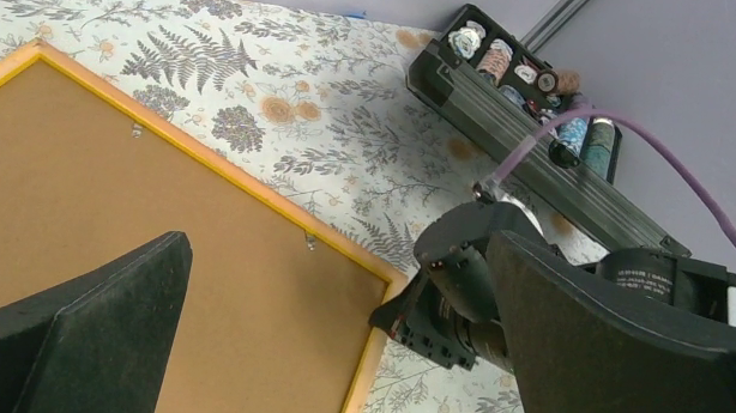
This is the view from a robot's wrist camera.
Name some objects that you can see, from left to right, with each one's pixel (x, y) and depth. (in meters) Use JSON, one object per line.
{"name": "dark green toolbox", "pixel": [448, 84], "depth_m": 0.495}
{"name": "thread spool", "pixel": [465, 41], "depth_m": 0.764}
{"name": "thread spool", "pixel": [494, 64], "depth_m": 0.753}
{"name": "thread spool", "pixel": [547, 80], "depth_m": 0.794}
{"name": "thread spool", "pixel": [565, 151], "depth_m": 0.489}
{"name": "thread spool", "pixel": [568, 82], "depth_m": 0.788}
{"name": "thread spool", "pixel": [598, 147], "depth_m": 0.769}

